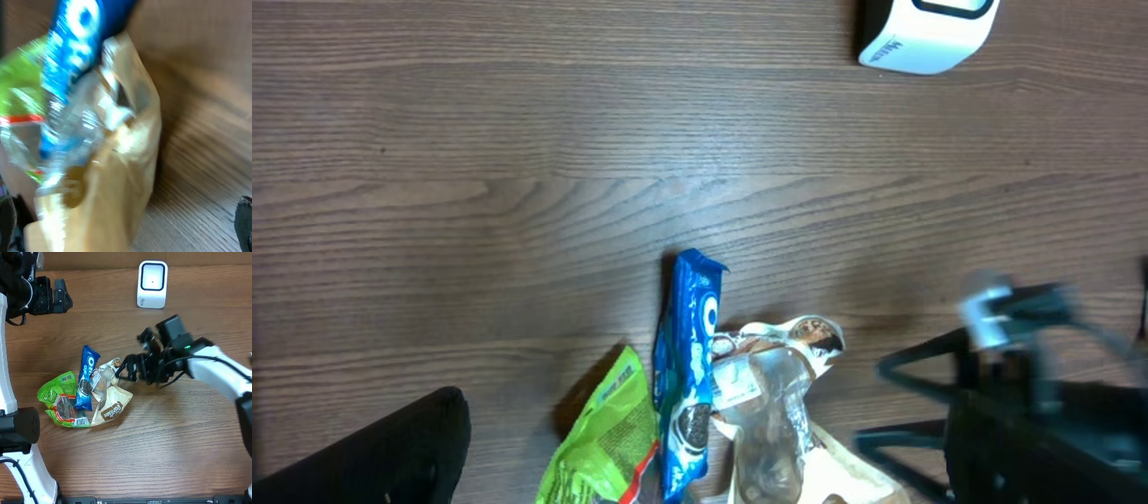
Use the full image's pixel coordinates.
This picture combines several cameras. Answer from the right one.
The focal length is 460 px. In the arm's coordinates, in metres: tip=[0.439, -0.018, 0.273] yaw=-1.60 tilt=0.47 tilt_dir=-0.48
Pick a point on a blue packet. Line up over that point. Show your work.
Blue packet: pixel (690, 362)
Going straight down, the gripper lands at: (624, 281)
Error right in the picture ≈ 0.044 m
Error up in the picture ≈ -0.056 m
Picture right, in the arm's axes = (cos(yaw), sin(yaw)) = (cos(-1.60), sin(-1.60)) = (-0.029, -1.000)
Picture up, in the arm's axes = (-sin(yaw), cos(yaw)) = (1.000, -0.029)
Move = error right * picture right + error up * picture up = 0.044 * (-0.029, -1.000) + (-0.056) * (1.000, -0.029) = (-0.057, -0.042) m
Target = tip + move = (0.439, -0.018) + (-0.057, -0.042) = (0.382, -0.060) m
Distance to move = sqrt((-0.057)^2 + (-0.042)^2) = 0.071 m
Lined up before the move (within 0.02 m)? 0.071 >= 0.02, so no
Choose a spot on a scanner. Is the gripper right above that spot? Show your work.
Scanner: pixel (926, 30)
Going straight down, the gripper lands at: (624, 281)
Error right in the picture ≈ 0.224 m
Error up in the picture ≈ 0.199 m
Picture right, in the arm's axes = (cos(yaw), sin(yaw)) = (cos(-1.60), sin(-1.60)) = (-0.029, -1.000)
Picture up, in the arm's axes = (-sin(yaw), cos(yaw)) = (1.000, -0.029)
Move = error right * picture right + error up * picture up = 0.224 * (-0.029, -1.000) + 0.199 * (1.000, -0.029) = (0.193, -0.230) m
Target = tip + move = (0.439, -0.018) + (0.193, -0.230) = (0.632, -0.248) m
Distance to move = sqrt(0.193^2 + (-0.230)^2) = 0.300 m
Lined up (within 0.02 m)? 0.300 >= 0.02, so no
